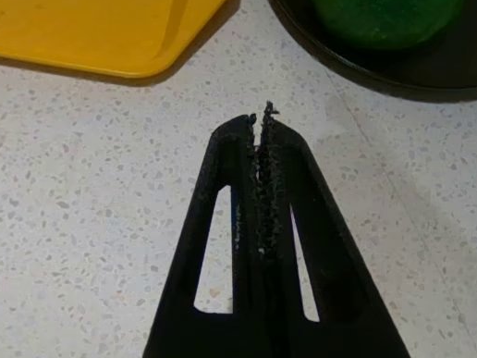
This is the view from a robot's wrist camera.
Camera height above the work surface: 11.0 in
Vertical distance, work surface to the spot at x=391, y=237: 0.0 in
